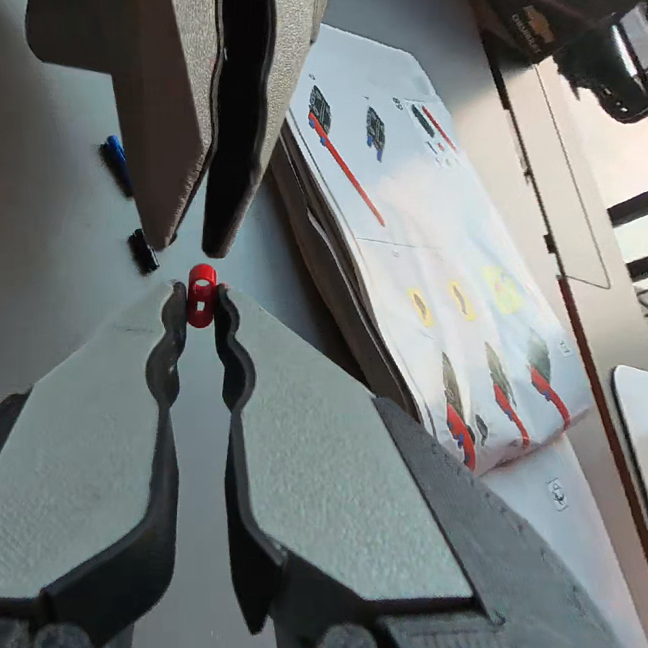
Question: Between the open instruction booklet near (434, 256) and the spot at pixel (641, 83), which is further from where the shot was taken?
1: the open instruction booklet near (434, 256)
2: the spot at pixel (641, 83)
Answer: 2

Question: Estimate depth: the spot at pixel (119, 288).
1: 301 mm
2: 485 mm
3: 186 mm
Answer: 3

Question: What's nearer the camera in this picture, the spot at pixel (452, 474) or the spot at pixel (378, 282)?
1: the spot at pixel (452, 474)
2: the spot at pixel (378, 282)
Answer: 1

Question: Estimate the distance from the camera to the spot at pixel (478, 531).
1: 78 mm
2: 113 mm
Answer: 1

Question: Which is more close to camera, the spot at pixel (614, 588) or the spot at pixel (517, 635)?
1: the spot at pixel (517, 635)
2: the spot at pixel (614, 588)
Answer: 1

